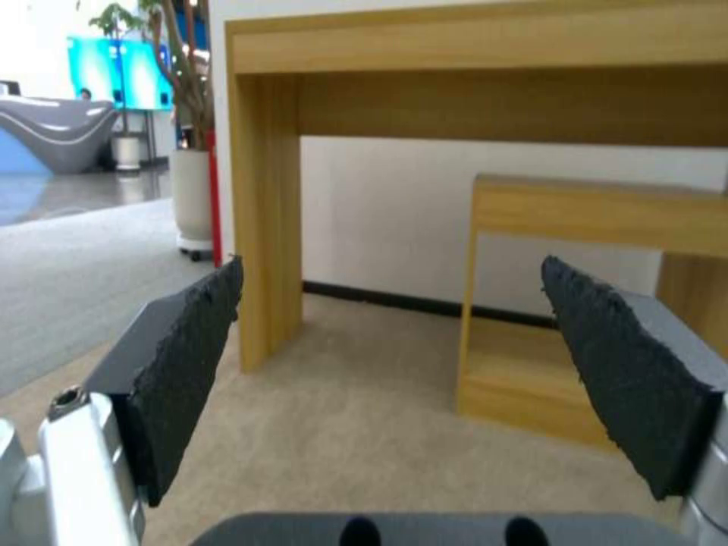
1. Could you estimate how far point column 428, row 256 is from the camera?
156.8 centimeters.
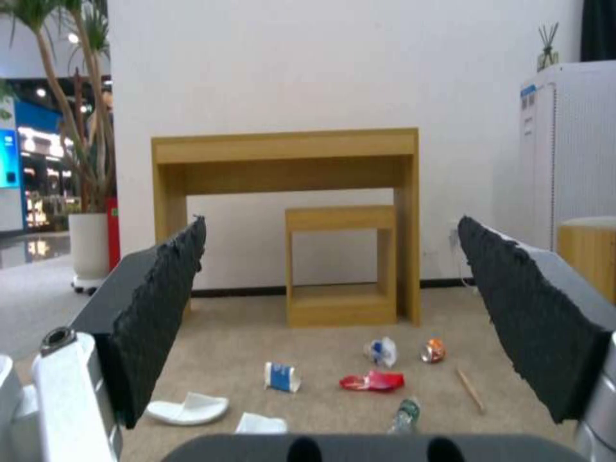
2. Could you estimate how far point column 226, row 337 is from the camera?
156.5 centimeters.
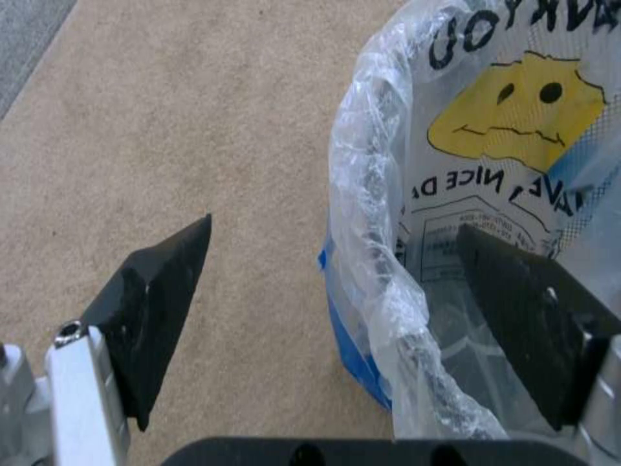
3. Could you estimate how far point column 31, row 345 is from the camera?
40.8 centimeters.
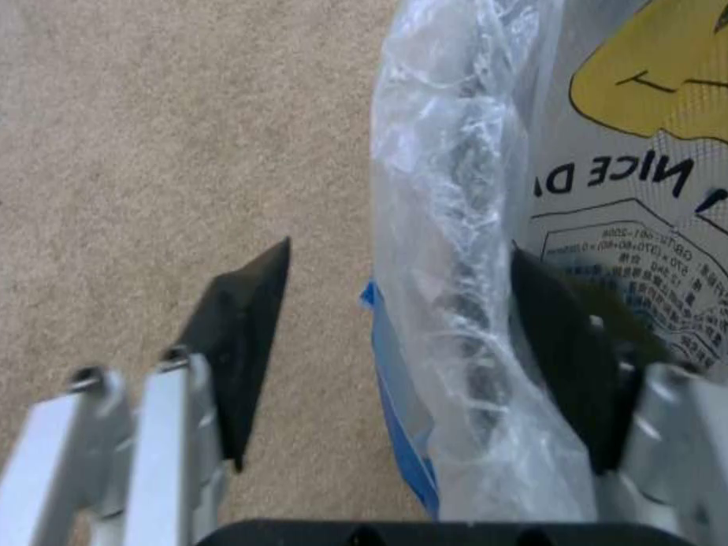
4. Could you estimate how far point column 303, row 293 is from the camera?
34.7 centimeters.
